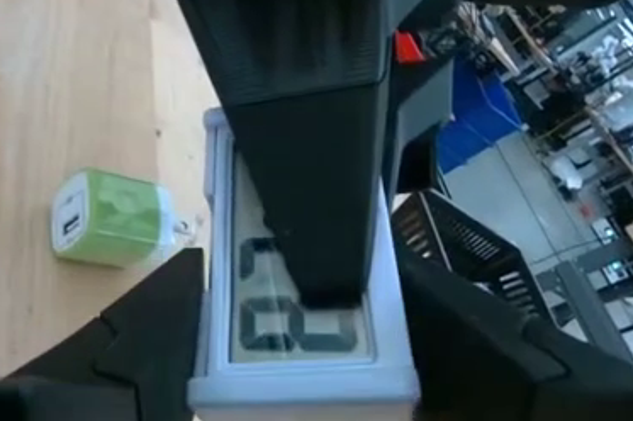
Q: How much space is there between your fingertips and the rectangular digital clock at (301, 367)?
A: Close to 2.5 cm.
